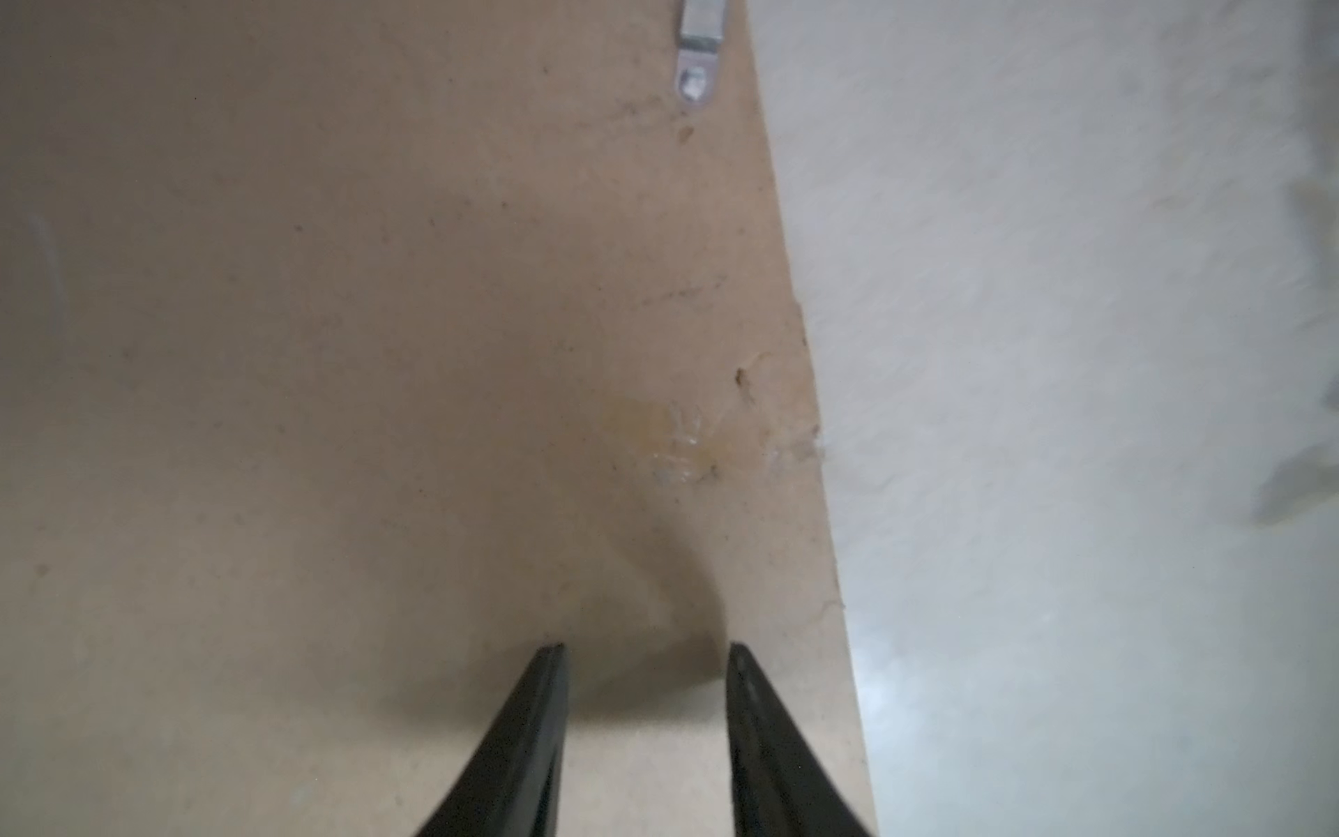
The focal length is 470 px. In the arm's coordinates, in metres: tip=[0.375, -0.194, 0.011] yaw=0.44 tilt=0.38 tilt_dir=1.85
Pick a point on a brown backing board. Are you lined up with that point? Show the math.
Brown backing board: at (411, 413)
Going straight down, the gripper lands at: (641, 669)
Offset right in the image ~ -0.043 m
Offset up in the image ~ 0.050 m
Image right, in the arm's axes = (cos(yaw), sin(yaw)) = (cos(0.44), sin(0.44)) = (0.905, 0.426)
Image up, in the arm's axes = (-sin(yaw), cos(yaw)) = (-0.426, 0.905)
Move = offset right * image right + offset up * image up = -0.043 * (0.905, 0.426) + 0.050 * (-0.426, 0.905) = (-0.060, 0.027) m
New position = tip + move = (0.375, -0.194) + (-0.060, 0.027) = (0.315, -0.167) m
Length of the move = sqrt((-0.060)**2 + 0.027**2) = 0.066 m
Lined up (within 0.02 m)? 0.066 >= 0.02, so no
